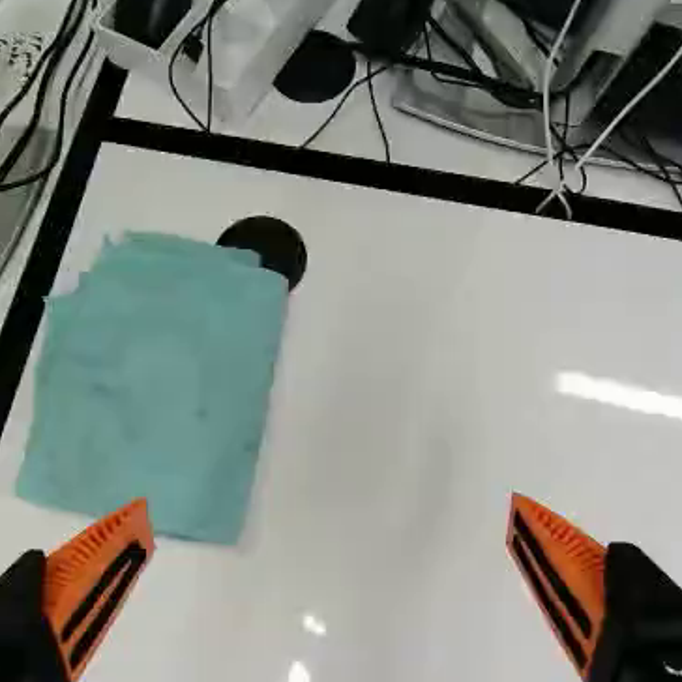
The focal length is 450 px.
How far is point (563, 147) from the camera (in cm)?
41.3
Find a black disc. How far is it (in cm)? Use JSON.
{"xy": [270, 242], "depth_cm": 41.9}
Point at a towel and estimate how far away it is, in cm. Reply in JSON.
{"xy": [163, 381], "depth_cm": 37.9}
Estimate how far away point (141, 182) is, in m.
0.430
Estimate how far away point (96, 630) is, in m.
0.141
